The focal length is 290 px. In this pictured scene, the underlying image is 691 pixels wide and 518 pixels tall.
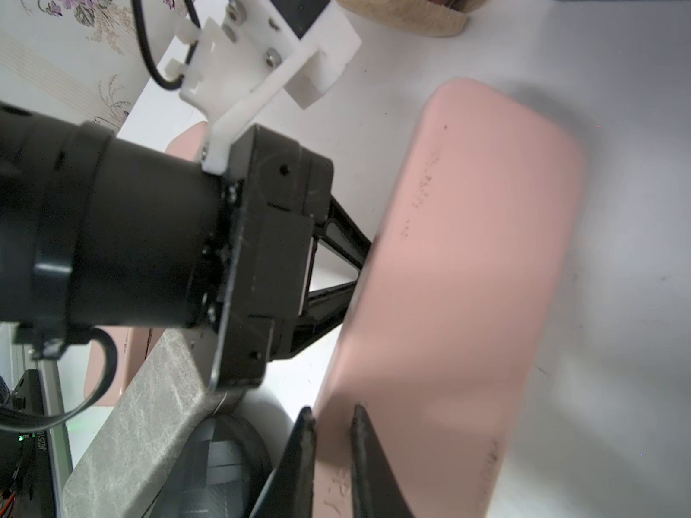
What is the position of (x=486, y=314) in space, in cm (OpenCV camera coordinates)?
(4.9, 1.8, 10.7)

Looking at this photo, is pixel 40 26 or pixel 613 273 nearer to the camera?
pixel 613 273

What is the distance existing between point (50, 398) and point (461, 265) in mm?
470

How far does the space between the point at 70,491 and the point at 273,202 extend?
28.5cm

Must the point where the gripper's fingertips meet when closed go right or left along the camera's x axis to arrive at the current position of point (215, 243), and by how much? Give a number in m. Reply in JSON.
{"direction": "left", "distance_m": 0.034}

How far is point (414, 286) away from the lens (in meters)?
0.102

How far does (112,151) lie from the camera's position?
0.073 metres

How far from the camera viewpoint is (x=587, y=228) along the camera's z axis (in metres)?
0.135

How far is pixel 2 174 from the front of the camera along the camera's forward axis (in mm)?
58

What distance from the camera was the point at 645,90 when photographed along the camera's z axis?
0.459 ft

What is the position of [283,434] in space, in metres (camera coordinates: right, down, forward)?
(-0.038, 0.099, 0.174)

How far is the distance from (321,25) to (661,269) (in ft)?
0.531

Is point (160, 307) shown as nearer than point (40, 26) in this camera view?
Yes

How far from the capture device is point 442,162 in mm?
107

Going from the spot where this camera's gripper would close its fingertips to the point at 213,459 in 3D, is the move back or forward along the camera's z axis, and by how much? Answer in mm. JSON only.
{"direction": "forward", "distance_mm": 60}

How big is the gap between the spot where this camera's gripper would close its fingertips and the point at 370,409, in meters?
0.015

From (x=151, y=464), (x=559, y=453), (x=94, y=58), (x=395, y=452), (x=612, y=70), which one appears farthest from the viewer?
(x=94, y=58)

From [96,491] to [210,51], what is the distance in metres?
0.269

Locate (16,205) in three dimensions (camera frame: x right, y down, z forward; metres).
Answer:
(-0.075, -0.011, 0.060)

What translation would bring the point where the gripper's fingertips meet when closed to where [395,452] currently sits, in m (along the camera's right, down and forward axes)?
(0.022, 0.009, 0.001)

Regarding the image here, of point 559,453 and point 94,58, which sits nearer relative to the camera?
point 559,453

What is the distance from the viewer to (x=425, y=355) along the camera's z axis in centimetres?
10.1

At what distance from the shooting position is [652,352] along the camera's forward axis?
0.385ft

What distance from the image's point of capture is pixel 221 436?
0.162 meters

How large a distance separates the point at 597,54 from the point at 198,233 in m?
0.201

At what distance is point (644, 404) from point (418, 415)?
8.6cm

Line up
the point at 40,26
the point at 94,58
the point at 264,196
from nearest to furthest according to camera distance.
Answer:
the point at 264,196
the point at 40,26
the point at 94,58
